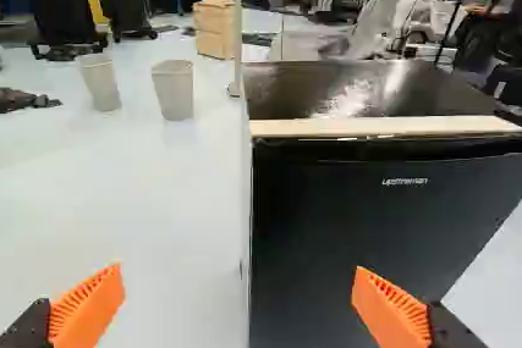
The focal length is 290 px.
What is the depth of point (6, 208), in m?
1.494
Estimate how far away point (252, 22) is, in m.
5.112
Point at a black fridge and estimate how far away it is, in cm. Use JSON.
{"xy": [390, 259], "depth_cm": 56.5}
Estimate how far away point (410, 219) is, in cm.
49.4
